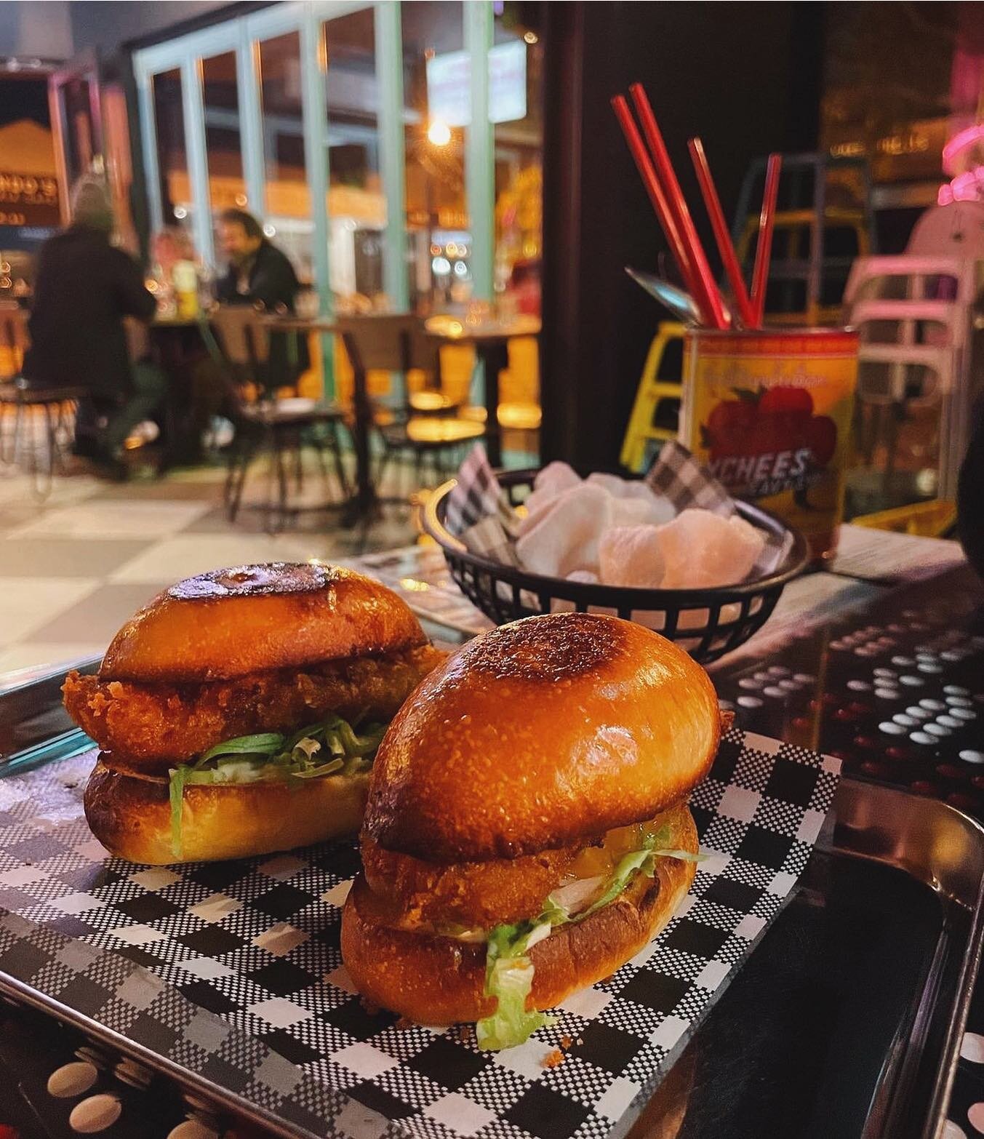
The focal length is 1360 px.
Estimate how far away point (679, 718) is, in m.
0.36
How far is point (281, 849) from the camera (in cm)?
39.6
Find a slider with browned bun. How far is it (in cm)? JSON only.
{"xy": [526, 821], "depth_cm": 33.1}
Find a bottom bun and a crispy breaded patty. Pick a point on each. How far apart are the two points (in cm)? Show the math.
Bottom bun: at (462, 966), depth ~ 33.2 cm
Crispy breaded patty: at (239, 703), depth ~ 40.7 cm
Gap in the image plane ~ 8.9 cm
Depth gap = 40.7 - 33.2 = 7.5 cm
Total distance = sqrt(gap in the image plane**2 + depth gap**2) = sqrt(8.9**2 + 7.5**2) = 11.6 cm
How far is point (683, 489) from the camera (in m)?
0.53
